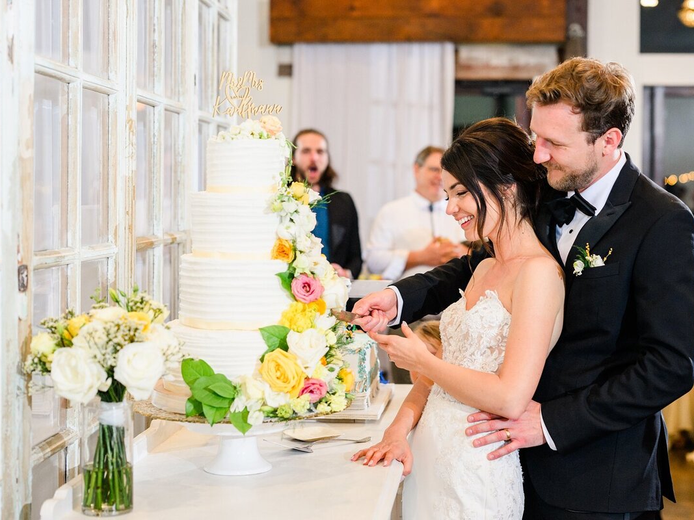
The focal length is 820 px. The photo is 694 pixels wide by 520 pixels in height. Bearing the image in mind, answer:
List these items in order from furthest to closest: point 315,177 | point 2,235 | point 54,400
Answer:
point 315,177 > point 54,400 > point 2,235

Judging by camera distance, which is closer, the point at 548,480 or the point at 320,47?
the point at 548,480

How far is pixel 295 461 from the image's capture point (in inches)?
79.7

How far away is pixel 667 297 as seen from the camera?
1.75 metres

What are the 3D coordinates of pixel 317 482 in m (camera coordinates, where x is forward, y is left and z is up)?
(1.86, 0.07, -0.51)

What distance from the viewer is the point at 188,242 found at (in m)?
2.80

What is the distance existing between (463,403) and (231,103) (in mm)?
925

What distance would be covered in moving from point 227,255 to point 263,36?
4829 mm

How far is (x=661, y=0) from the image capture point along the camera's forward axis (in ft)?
20.2

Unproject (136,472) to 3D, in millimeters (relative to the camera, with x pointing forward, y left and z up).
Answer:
(1922, 490, -496)

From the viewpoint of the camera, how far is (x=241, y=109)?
2009 millimetres

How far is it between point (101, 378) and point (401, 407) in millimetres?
933

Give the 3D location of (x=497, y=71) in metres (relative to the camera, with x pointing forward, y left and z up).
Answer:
(6.16, -1.13, 1.42)

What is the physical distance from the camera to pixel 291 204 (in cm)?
187

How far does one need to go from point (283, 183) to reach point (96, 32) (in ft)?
1.91

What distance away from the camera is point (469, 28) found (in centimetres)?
599

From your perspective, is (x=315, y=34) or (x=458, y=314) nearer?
(x=458, y=314)

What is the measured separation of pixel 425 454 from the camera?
6.68 feet

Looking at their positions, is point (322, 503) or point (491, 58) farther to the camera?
point (491, 58)

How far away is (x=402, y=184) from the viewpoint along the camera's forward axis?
6294 millimetres

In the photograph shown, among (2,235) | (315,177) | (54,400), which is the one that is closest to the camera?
(2,235)

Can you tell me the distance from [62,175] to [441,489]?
1.15 meters

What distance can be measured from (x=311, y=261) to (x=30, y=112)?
2.21ft
